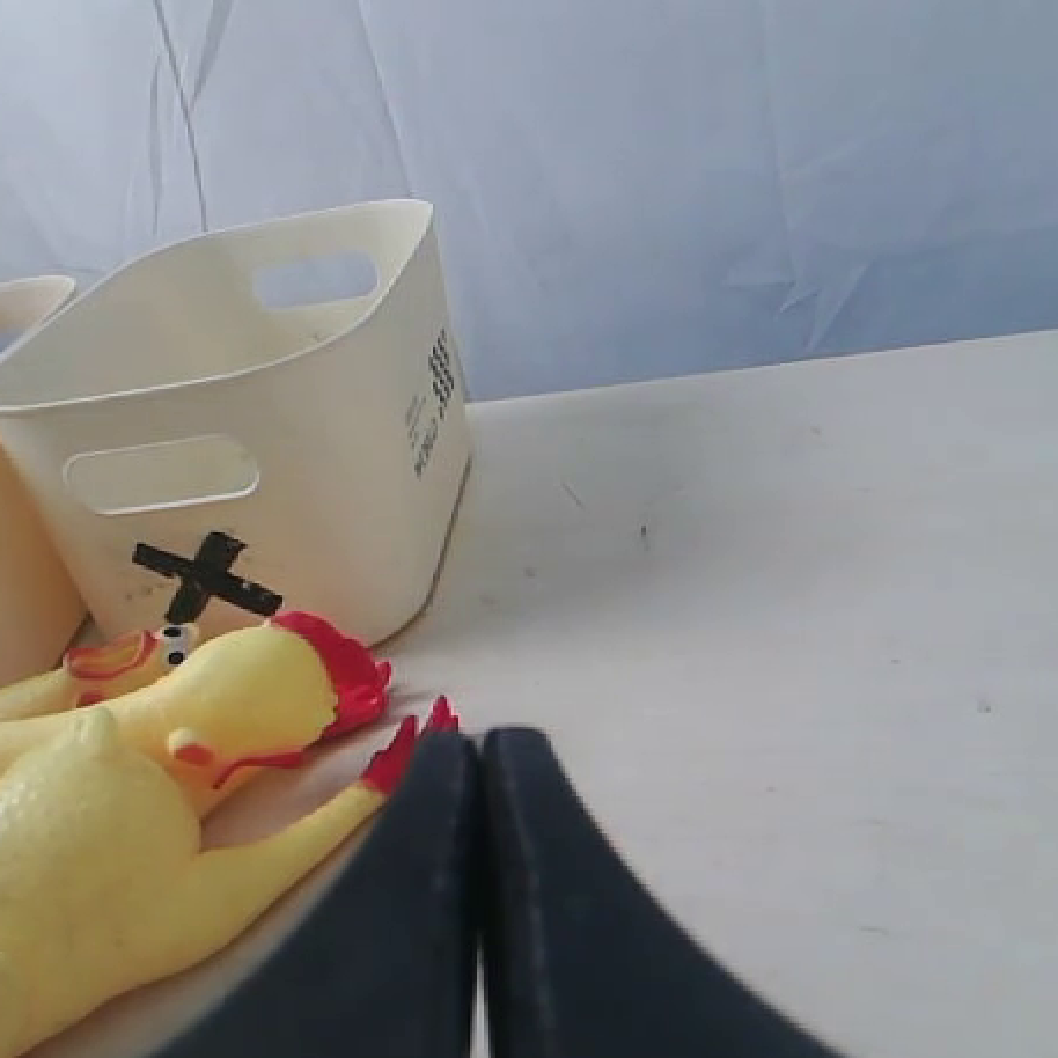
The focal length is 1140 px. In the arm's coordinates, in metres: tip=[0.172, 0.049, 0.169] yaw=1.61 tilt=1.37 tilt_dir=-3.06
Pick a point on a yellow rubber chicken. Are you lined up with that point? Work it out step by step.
Yellow rubber chicken: pixel (75, 892)
Spot straight below the gripper: below the image
Offset right in the image ≈ -0.155 m
Offset up in the image ≈ 0.144 m
Image right, in the arm's axes = (cos(yaw), sin(yaw)) = (cos(1.61), sin(1.61)) = (-0.039, 0.999)
Image up, in the arm's axes = (-sin(yaw), cos(yaw)) = (-0.999, -0.039)
Move = offset right × image right + offset up × image up = -0.155 × (-0.039, 0.999) + 0.144 × (-0.999, -0.039) = (-0.138, -0.160) m
New position = tip + move = (0.172, 0.049) + (-0.138, -0.160) = (0.034, -0.111) m
Length of the move = √((-0.138)² + (-0.160)²) = 0.211 m
Lined up (within 0.02 m)? 0.211 ≥ 0.02, so no
